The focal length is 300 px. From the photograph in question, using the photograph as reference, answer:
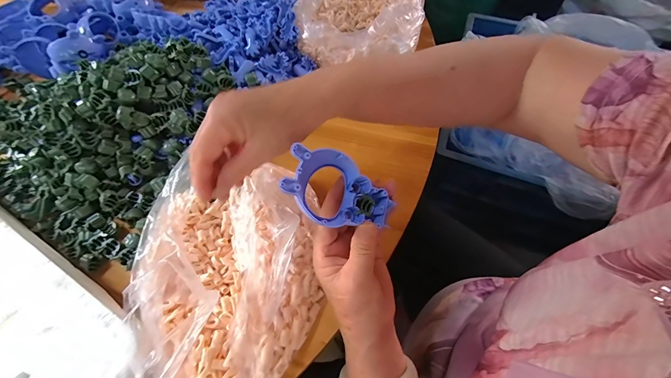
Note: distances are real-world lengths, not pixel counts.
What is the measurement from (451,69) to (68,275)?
0.378m

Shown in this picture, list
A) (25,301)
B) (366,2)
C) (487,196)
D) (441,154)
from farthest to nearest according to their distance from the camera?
(487,196) → (441,154) → (366,2) → (25,301)

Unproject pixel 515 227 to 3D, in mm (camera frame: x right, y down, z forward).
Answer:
(584, 125, 970)

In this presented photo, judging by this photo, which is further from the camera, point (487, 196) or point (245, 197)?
point (487, 196)

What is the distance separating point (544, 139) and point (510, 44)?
93mm

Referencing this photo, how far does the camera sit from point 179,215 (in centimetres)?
30.1

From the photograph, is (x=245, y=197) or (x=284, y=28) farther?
(x=284, y=28)

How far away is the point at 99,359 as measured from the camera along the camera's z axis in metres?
0.235

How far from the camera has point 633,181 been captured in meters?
0.208

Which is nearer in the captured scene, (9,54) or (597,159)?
(597,159)

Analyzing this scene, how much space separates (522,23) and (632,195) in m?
1.060

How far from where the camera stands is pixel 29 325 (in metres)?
0.254

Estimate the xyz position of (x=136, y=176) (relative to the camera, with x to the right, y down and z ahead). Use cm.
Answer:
(-22.3, -1.4, 33.4)

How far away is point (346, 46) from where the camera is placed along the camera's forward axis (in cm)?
42.0

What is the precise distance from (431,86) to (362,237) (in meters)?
0.140

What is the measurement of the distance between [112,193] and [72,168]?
0.163ft

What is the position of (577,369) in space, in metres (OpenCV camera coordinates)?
(0.156, 0.116, 0.193)

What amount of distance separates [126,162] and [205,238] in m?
0.134

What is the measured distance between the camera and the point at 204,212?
31.9cm

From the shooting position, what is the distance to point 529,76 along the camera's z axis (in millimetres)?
261

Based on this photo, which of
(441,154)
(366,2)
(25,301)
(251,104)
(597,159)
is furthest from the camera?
(441,154)

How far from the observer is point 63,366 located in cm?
23.9

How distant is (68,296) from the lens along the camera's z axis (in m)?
0.253
